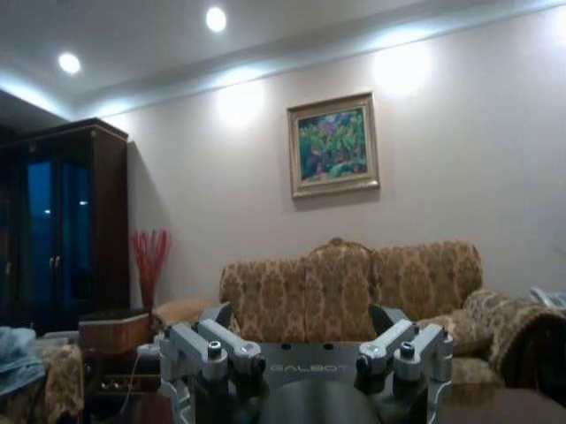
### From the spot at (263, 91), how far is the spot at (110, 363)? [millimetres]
2216 mm.

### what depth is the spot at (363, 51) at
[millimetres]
2722 mm.

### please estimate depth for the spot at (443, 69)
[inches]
100.7 in.

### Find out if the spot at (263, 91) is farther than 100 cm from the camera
Yes.

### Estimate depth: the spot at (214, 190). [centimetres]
294.2 cm.

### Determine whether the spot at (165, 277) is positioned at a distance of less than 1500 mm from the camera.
No.

